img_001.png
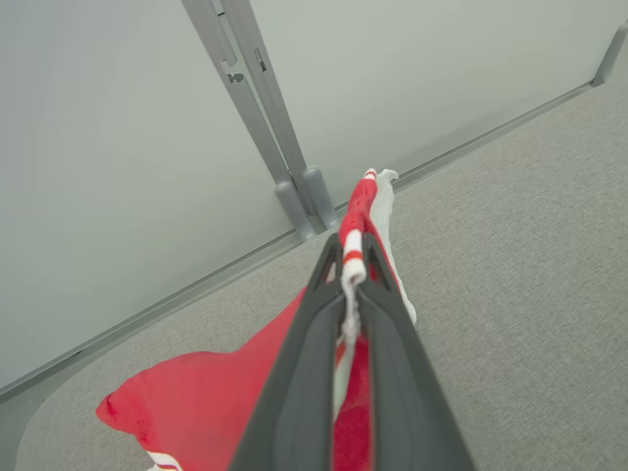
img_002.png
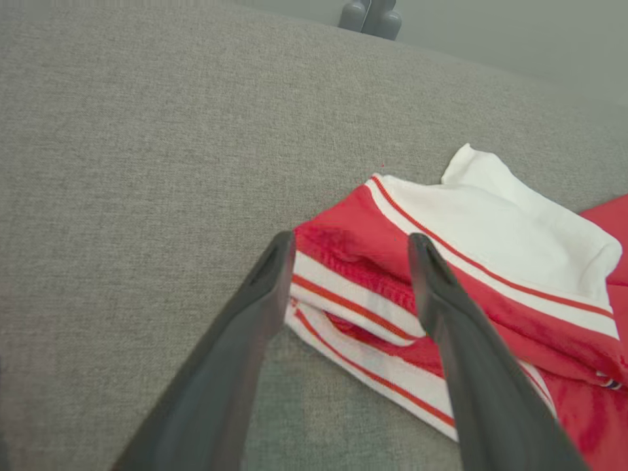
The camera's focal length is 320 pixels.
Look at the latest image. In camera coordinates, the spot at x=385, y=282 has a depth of 140 mm.
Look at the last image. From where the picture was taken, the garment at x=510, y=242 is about 176 mm away.
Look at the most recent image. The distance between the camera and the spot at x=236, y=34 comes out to 229 mm.
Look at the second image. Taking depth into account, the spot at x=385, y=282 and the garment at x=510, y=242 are 92 mm apart.
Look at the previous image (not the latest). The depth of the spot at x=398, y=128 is 695 mm.
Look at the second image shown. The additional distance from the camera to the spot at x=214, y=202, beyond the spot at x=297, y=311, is 25 mm.
